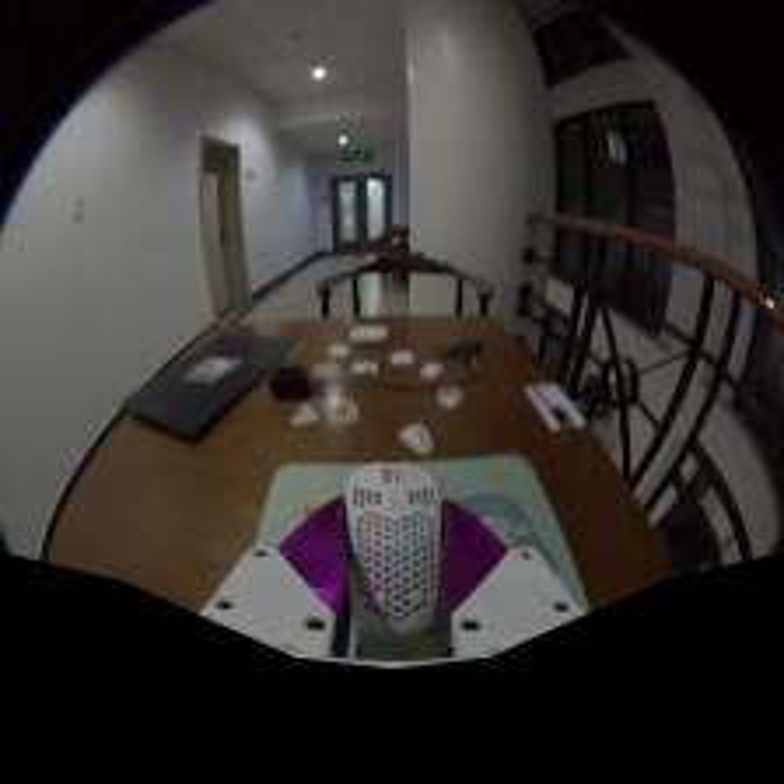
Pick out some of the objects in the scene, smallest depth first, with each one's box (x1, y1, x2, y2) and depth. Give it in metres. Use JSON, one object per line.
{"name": "small black box", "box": [270, 364, 312, 399], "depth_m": 0.397}
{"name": "small round sticker", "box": [438, 385, 462, 410], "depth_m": 0.411}
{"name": "black laptop", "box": [122, 336, 301, 441], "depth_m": 0.413}
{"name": "small white card", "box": [388, 350, 413, 368], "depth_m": 0.507}
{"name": "wooden chair", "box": [315, 252, 494, 318], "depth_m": 1.238}

